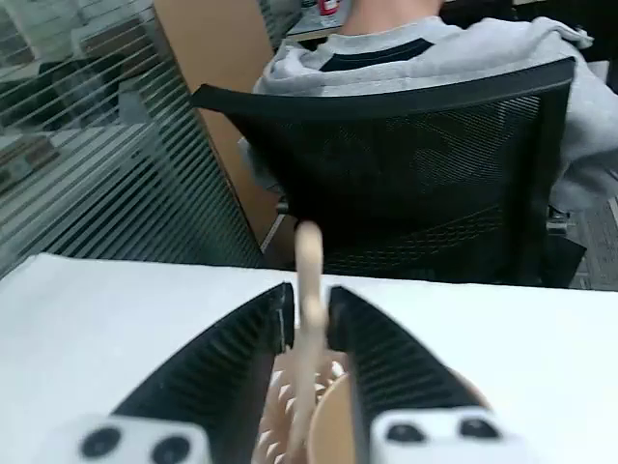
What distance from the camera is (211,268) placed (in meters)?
0.552

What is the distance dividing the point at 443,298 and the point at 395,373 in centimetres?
36.6

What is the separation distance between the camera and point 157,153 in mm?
946

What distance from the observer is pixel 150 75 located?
0.945 metres

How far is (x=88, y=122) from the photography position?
83.3cm

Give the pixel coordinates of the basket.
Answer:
(278, 396)

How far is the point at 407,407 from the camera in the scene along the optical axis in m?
0.083

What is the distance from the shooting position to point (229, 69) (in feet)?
3.590

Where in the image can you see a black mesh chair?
[415,164]

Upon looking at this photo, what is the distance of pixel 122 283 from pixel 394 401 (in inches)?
21.64

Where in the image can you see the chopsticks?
(309, 266)

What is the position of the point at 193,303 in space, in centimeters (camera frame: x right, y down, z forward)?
(-12.9, 9.1, 51.4)

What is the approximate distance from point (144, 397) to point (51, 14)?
2.862 feet

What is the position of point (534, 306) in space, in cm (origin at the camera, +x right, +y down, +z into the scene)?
(21.2, 7.5, 40.6)

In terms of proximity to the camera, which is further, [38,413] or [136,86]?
[136,86]

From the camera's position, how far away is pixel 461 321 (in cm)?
41.2

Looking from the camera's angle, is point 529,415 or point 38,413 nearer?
point 529,415

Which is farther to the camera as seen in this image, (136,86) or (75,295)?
(136,86)

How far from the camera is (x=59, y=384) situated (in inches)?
18.54

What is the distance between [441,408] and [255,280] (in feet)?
1.456
